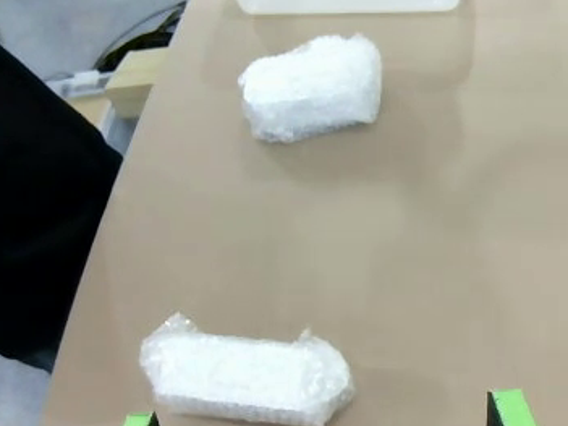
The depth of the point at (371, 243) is 56 centimetres.
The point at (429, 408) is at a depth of 46 centimetres.
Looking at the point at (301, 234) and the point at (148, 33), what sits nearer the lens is the point at (301, 234).
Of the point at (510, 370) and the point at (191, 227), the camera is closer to the point at (510, 370).
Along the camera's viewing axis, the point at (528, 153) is 57 centimetres out.
